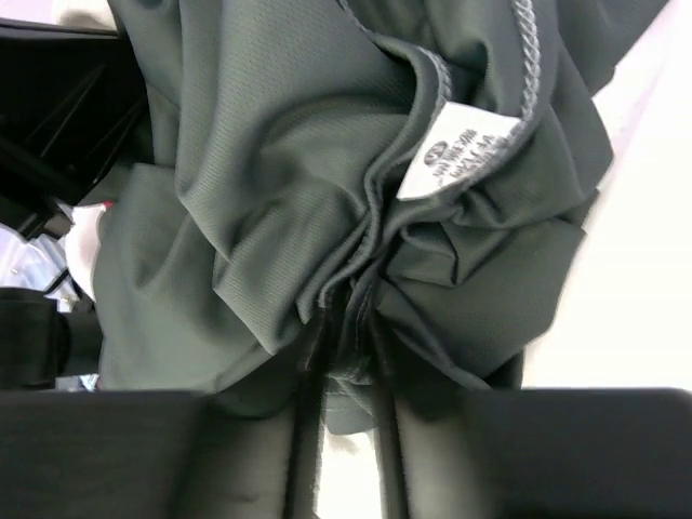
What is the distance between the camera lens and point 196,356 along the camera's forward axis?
0.183 meters

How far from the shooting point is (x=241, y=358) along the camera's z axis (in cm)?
18.2

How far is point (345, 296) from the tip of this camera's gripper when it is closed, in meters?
0.008

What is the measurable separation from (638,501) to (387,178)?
0.108 meters

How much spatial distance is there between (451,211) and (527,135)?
0.033 meters

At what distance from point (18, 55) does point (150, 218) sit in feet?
0.235

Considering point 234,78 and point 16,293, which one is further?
point 16,293

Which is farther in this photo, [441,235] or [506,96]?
[441,235]

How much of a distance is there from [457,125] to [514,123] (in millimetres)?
14

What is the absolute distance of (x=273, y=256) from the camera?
0.142 meters

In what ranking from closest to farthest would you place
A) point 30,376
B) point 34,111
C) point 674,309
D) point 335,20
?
point 335,20 < point 674,309 < point 34,111 < point 30,376

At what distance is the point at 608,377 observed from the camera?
0.455ft

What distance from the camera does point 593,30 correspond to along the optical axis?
139 millimetres

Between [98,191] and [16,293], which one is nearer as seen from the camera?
[98,191]

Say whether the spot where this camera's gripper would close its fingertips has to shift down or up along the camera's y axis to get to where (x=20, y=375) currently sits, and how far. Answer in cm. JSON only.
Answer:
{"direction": "down", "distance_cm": 7.1}

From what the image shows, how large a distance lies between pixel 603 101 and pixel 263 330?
5.74 inches

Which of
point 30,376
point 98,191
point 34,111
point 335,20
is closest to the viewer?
point 335,20

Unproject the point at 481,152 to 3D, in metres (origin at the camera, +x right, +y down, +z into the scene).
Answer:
(0.036, -0.030, 0.114)

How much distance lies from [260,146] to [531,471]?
11.4 centimetres

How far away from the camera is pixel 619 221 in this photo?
0.141m

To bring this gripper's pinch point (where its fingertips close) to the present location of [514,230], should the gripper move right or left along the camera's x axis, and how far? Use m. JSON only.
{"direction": "right", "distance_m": 0.060}

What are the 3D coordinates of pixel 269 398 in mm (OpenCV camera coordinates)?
(-14, 23, 73)

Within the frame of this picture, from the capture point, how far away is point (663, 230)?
0.439 ft

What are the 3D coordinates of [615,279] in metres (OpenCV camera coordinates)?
(0.088, 0.005, 0.139)

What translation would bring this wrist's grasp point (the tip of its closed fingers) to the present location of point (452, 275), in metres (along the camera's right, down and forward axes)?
(0.039, -0.015, 0.005)

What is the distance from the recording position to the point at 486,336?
6.20 inches

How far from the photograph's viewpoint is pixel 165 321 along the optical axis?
0.179 metres
